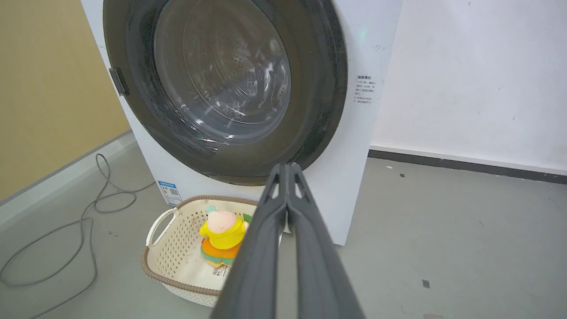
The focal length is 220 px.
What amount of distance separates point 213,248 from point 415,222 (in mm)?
649

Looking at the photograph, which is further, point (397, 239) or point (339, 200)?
point (397, 239)

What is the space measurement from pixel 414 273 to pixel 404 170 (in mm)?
474

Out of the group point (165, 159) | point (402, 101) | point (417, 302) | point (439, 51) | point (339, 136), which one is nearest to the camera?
point (339, 136)

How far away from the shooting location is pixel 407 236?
0.675 m

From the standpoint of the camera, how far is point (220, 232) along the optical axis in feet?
1.810

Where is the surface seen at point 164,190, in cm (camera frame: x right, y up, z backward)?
(-39.6, -10.7, -72.4)

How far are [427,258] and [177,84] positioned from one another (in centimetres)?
81.9

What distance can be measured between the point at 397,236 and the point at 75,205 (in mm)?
1194

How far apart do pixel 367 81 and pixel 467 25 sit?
615mm

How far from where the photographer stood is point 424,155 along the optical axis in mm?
926

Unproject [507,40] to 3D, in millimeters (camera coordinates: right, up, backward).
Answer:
(720, 376, -648)

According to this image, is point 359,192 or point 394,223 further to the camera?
point 359,192

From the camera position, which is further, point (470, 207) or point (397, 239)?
point (470, 207)

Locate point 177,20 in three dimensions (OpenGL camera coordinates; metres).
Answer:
(-0.204, 0.271, -0.417)

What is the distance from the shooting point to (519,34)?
62.9 cm

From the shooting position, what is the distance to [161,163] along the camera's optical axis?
2.116 feet

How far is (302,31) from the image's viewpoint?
1.045 feet

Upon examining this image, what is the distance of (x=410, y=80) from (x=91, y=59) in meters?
1.342

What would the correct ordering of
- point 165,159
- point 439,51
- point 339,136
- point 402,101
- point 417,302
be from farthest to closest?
point 402,101
point 439,51
point 165,159
point 417,302
point 339,136

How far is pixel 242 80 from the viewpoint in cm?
46.6

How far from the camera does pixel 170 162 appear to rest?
0.630m

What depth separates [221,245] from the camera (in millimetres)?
564
